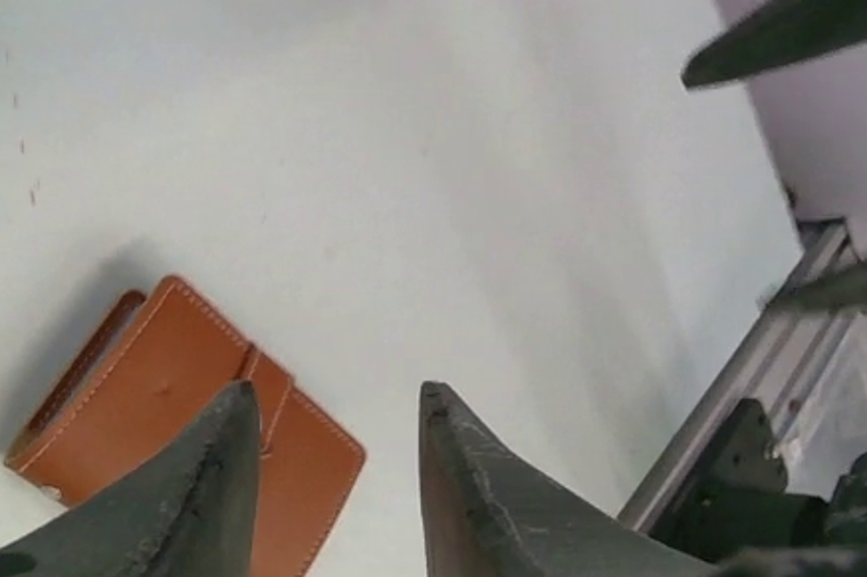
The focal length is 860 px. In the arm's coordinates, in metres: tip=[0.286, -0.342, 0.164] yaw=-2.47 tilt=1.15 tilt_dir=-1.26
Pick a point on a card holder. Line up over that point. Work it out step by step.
Card holder: at (163, 353)
Going straight down, the gripper lands at: (58, 410)
Error right in the picture: about 0.031 m
Error up in the picture: about 0.019 m
Picture right, in the arm's axes = (cos(yaw), sin(yaw)) = (cos(-2.47), sin(-2.47)) = (-0.783, -0.622)
Picture up, in the arm's axes = (-sin(yaw), cos(yaw)) = (0.622, -0.783)
Move = error right * picture right + error up * picture up = 0.031 * (-0.783, -0.622) + 0.019 * (0.622, -0.783) = (-0.012, -0.034) m
Target = tip + move = (0.286, -0.342) + (-0.012, -0.034) = (0.274, -0.376) m
Distance to move = sqrt((-0.012)^2 + (-0.034)^2) = 0.036 m
Lined up already (within 0.02 m)? 0.036 >= 0.02, so no
